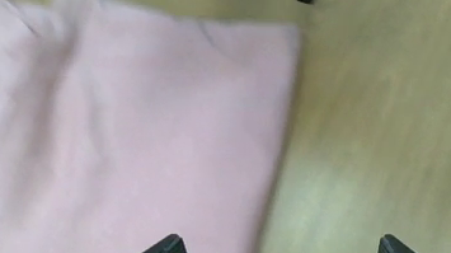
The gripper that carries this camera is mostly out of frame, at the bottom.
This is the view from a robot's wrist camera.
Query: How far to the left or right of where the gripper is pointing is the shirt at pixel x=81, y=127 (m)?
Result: 0.167 left
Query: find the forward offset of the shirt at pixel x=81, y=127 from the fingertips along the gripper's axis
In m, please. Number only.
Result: 0.205
